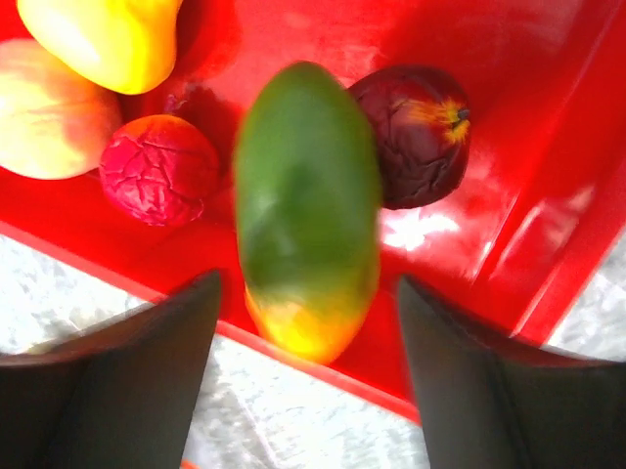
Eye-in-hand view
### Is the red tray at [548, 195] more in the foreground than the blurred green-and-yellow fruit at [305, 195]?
No

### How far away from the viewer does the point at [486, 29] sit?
17.9 centimeters

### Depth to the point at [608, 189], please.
13.2 centimeters

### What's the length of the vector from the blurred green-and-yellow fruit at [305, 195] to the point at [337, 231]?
1.5 centimeters

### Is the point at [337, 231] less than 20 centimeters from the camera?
Yes

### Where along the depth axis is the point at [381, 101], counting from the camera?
14.9 centimeters

